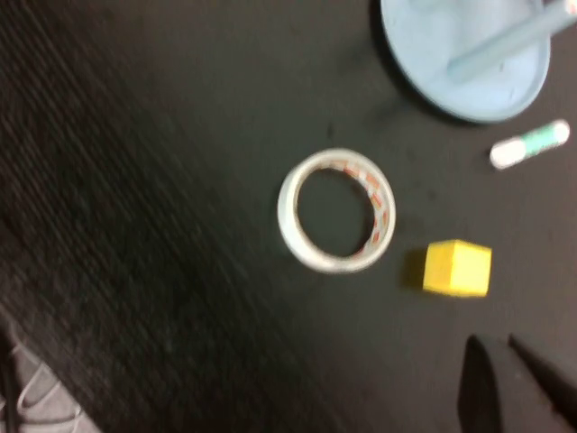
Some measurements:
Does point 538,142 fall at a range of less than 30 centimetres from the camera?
no

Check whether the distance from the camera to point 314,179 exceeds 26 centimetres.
yes

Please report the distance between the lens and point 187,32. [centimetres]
43.5 centimetres

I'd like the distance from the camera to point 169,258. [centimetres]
40.3 centimetres

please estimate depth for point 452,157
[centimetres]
52.3 centimetres

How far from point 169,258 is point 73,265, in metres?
0.065 metres

